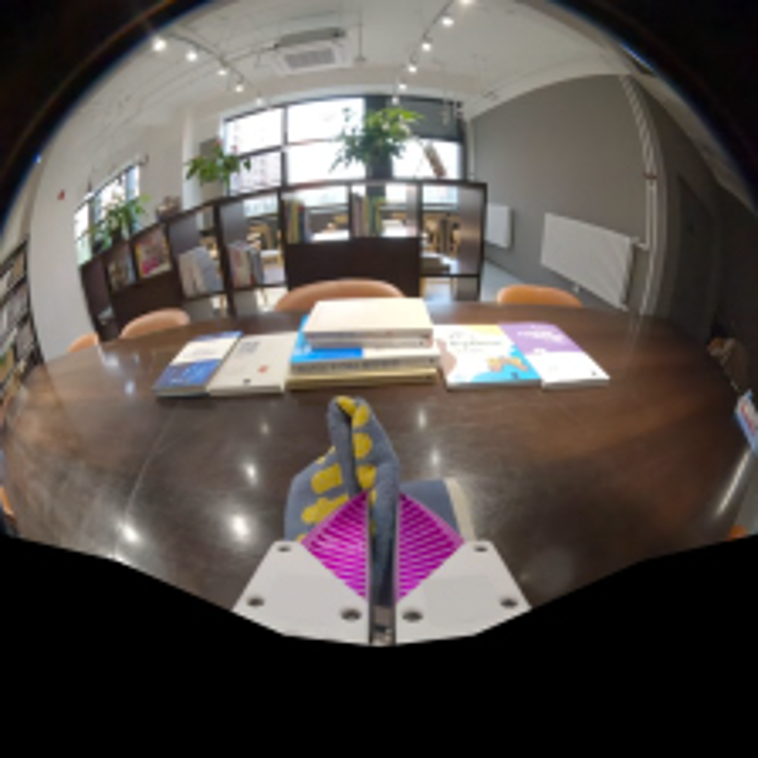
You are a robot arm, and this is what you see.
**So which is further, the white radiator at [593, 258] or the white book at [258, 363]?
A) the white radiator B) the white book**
A

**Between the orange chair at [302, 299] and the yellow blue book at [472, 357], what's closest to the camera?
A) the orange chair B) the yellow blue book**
B

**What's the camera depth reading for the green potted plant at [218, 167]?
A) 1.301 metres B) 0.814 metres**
A

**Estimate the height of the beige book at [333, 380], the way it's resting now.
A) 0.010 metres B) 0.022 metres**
B

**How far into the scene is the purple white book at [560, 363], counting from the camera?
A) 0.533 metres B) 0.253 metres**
A

